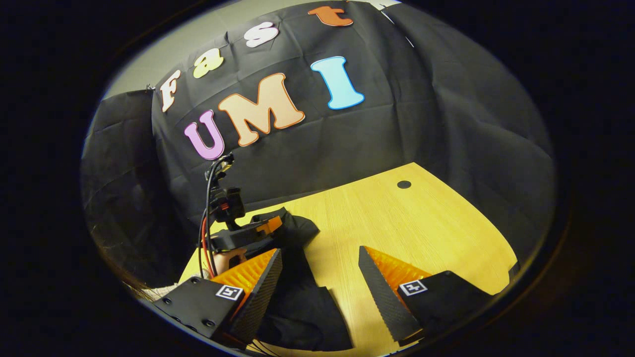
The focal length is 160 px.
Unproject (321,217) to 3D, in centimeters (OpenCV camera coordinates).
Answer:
(2.8, 9.1, 55.9)

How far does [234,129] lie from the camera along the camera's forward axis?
67.4 cm

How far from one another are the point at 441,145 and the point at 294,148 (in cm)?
74.6

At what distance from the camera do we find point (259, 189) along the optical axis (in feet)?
2.777

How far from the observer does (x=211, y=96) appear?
1.850 feet

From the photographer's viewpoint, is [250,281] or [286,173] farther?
[286,173]

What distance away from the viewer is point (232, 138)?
700mm

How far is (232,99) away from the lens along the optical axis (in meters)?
0.581

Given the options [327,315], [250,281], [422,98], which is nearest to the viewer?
[250,281]

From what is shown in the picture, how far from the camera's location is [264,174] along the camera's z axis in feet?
2.622

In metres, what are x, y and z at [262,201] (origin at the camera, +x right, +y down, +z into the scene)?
(-0.286, 0.047, 0.886)

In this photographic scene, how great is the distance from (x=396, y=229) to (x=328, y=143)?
0.493m

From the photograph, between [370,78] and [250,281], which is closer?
[250,281]

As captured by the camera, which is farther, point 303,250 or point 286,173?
point 286,173

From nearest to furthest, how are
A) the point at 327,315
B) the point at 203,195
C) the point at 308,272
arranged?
1. the point at 327,315
2. the point at 308,272
3. the point at 203,195

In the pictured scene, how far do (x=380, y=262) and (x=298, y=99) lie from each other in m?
0.720

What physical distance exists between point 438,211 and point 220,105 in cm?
103.1

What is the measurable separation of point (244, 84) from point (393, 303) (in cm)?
88.7

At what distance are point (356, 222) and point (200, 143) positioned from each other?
90.6 cm

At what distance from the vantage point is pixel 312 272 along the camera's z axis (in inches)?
14.50

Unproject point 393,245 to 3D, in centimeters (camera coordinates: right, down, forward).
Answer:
(20.4, 15.0, 36.5)

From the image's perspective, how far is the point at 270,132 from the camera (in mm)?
683

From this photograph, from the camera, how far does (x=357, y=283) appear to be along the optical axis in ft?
0.996
